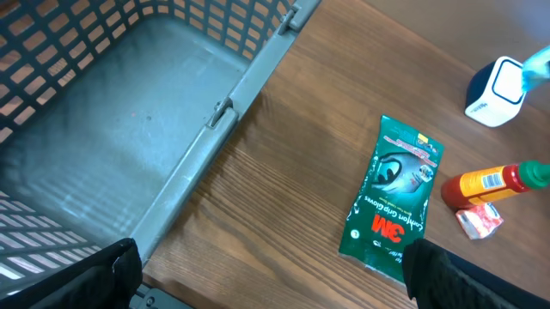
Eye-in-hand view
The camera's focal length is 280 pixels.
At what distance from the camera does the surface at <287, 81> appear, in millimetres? 539 mm.
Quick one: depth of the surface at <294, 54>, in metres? 0.566 m.
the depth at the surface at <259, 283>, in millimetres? 404 mm.
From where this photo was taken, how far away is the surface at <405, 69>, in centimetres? 62.8 cm.
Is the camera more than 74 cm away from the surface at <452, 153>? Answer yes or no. No.
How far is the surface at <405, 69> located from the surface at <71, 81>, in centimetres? 64.1 cm.
